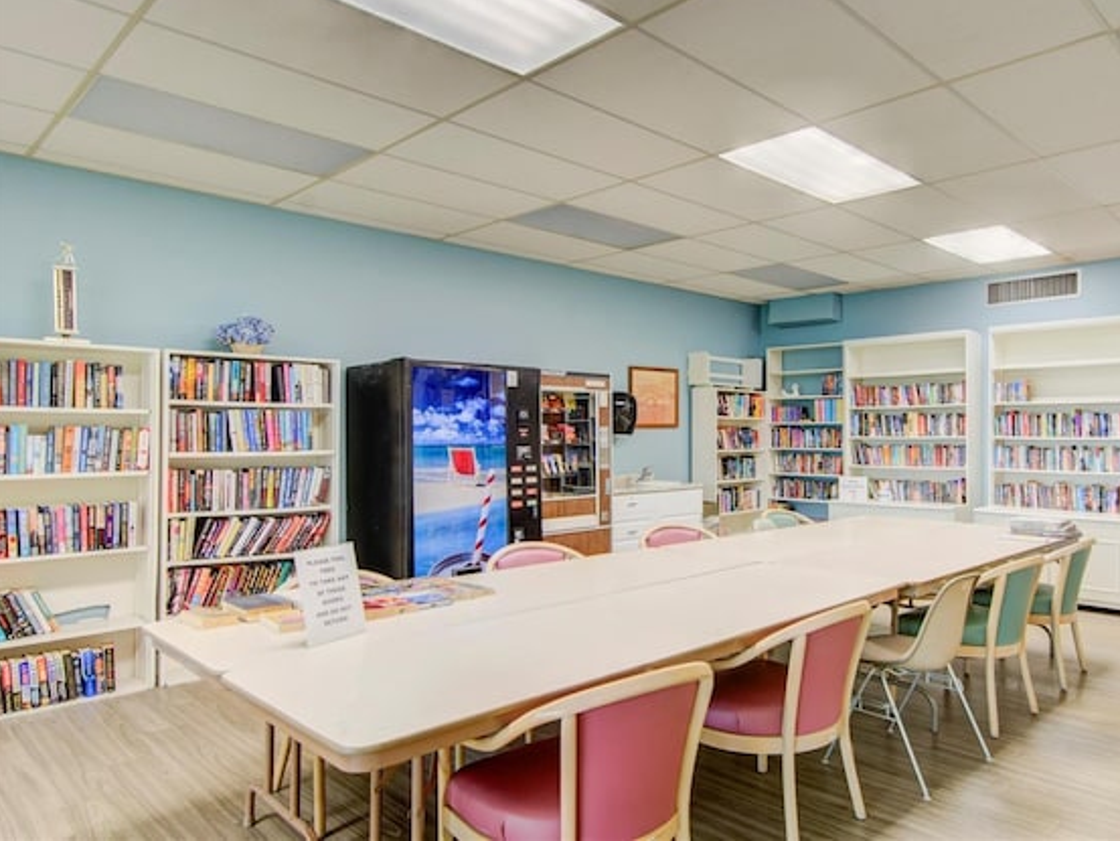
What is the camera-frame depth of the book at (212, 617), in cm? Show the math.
Edges: (177, 618), (239, 618)
Actual size across the view: about 19.7 cm
Size in the image = 239 - 177 = 62 px
Focal length: about 780 px
Depth = focal length * actual size / size in the image = 780 * 19.7 / 62 = 247.8 cm
